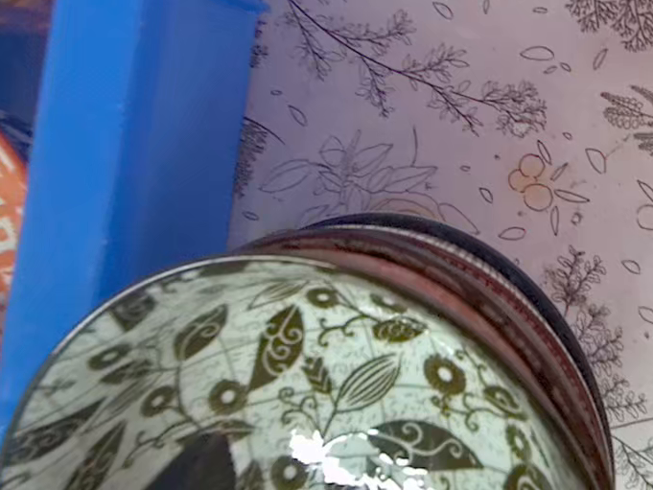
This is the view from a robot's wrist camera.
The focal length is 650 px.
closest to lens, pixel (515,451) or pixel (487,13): pixel (515,451)
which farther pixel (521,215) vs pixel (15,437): pixel (521,215)
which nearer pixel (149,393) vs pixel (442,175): pixel (149,393)
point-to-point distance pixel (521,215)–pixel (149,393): 119 mm
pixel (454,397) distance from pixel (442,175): 84 mm
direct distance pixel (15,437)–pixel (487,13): 164 mm
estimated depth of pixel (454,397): 158 mm
